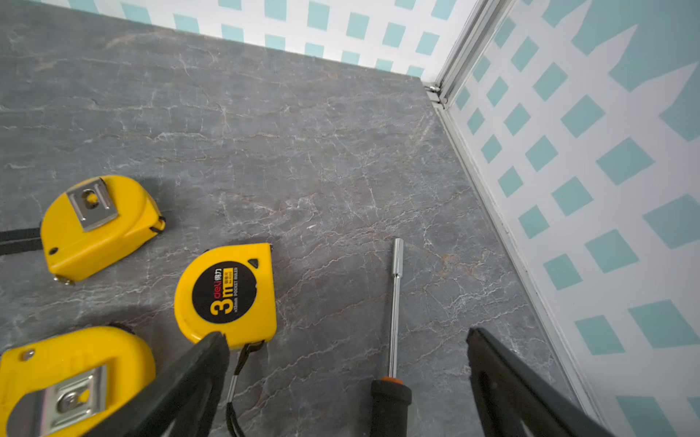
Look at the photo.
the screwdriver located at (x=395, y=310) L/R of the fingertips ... Right
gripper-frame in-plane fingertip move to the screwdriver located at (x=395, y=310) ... 4 cm to the right and 6 cm down
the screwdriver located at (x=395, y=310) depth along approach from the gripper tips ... 7 cm
